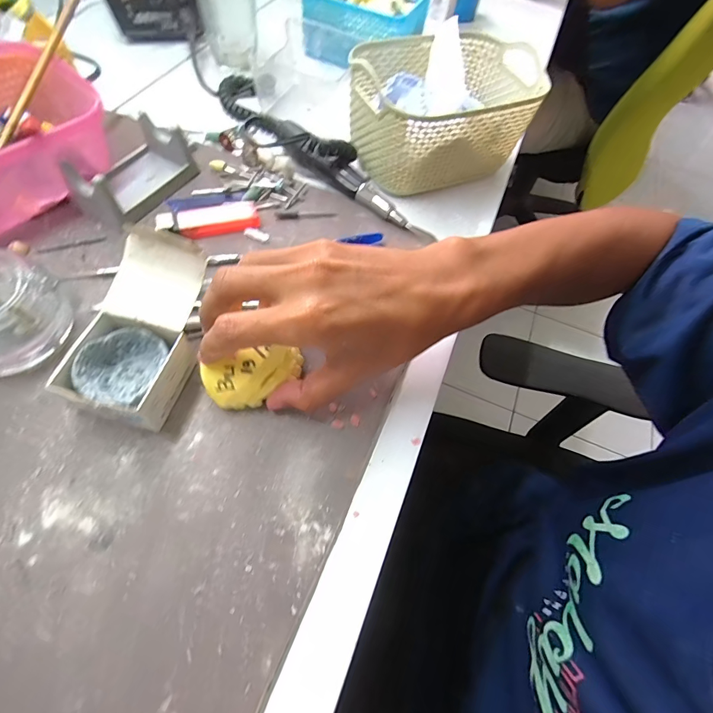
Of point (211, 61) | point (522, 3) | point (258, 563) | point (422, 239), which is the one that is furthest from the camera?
point (522, 3)

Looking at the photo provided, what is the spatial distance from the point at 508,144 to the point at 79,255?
0.38 meters

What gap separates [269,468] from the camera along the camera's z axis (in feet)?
0.77

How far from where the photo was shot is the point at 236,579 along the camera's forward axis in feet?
0.68

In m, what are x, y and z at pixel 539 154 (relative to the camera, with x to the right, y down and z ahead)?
(0.510, -0.563, 1.091)

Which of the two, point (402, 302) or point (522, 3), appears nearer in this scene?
point (402, 302)

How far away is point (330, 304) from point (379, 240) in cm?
15.9

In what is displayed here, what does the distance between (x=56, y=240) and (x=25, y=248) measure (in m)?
0.02

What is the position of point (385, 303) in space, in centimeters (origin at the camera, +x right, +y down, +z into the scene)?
(1.5, -2.9, 20.9)

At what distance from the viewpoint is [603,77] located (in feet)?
3.05

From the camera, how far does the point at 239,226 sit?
326 mm

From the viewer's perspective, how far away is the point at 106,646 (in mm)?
186

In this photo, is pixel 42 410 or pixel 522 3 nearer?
pixel 42 410

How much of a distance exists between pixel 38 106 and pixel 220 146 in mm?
152

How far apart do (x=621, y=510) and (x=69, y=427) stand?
37.0 centimetres

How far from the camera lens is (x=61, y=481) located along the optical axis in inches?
8.66

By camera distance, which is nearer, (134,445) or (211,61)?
(134,445)

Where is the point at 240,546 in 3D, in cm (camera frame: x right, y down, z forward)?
(-6.3, 10.4, 21.4)

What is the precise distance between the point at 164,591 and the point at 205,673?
0.04m

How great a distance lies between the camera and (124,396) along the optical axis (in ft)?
0.74

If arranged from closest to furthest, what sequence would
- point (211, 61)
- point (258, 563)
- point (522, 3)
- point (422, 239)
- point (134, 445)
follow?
point (258, 563) → point (134, 445) → point (422, 239) → point (211, 61) → point (522, 3)

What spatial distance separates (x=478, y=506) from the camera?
46.2cm

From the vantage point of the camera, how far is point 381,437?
0.839 ft
